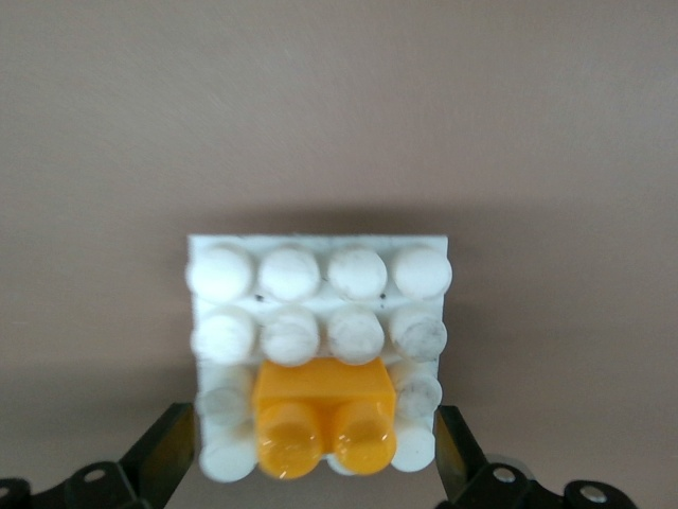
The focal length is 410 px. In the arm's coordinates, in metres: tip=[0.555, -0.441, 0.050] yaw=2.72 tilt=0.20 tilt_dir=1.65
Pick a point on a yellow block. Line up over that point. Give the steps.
Yellow block: pixel (321, 407)
Where the gripper would land: (316, 414)
Gap right in the picture ≈ 0.002 m
Gap up in the picture ≈ 0.002 m
Picture right, in the arm's axes = (cos(yaw), sin(yaw)) = (cos(2.72), sin(2.72)) = (-0.912, 0.409)
Picture up, in the arm's axes = (-sin(yaw), cos(yaw)) = (-0.409, -0.912)
Move = gap right × picture right + gap up × picture up = 0.002 × (-0.912, 0.409) + 0.002 × (-0.409, -0.912) = (-0.003, -0.001) m
New position = tip + move = (0.555, -0.441) + (-0.003, -0.001) = (0.552, -0.442) m
Length of the move = √((-0.003)² + (-0.001)²) = 0.003 m
Lined up to begin with (within 0.02 m)? 0.003 < 0.02, so yes
